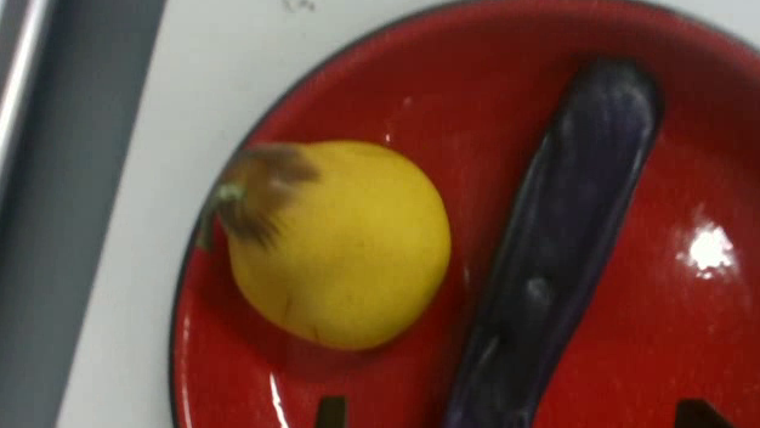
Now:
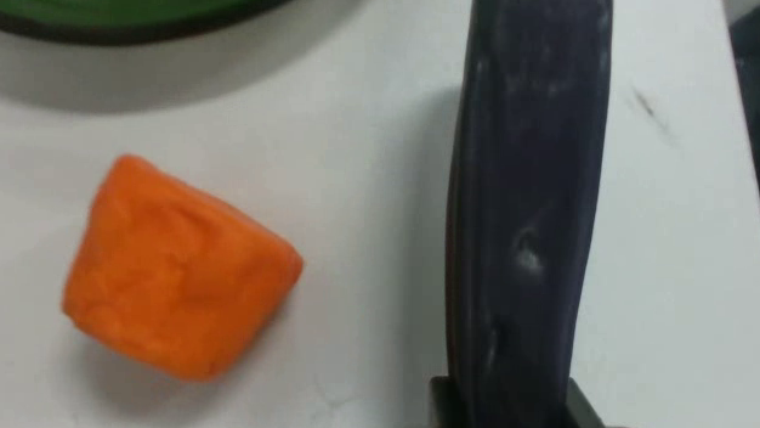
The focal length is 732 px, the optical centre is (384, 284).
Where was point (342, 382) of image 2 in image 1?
out of view
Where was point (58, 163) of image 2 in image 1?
out of view
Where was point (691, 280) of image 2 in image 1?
out of view
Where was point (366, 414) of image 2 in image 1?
out of view
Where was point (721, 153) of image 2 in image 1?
out of view
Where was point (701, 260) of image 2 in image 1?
out of view
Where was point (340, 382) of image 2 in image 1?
out of view
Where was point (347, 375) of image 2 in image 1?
out of view
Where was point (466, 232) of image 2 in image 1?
moved
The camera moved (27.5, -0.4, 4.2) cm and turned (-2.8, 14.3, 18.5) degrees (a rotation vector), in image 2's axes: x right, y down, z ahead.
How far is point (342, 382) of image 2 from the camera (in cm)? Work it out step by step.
Match in image 1: out of view, so can't triangulate
Estimated depth ≈ 23.8 cm
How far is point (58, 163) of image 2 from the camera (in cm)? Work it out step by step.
Match in image 1: out of view, so can't triangulate
Estimated depth ≈ 23.7 cm
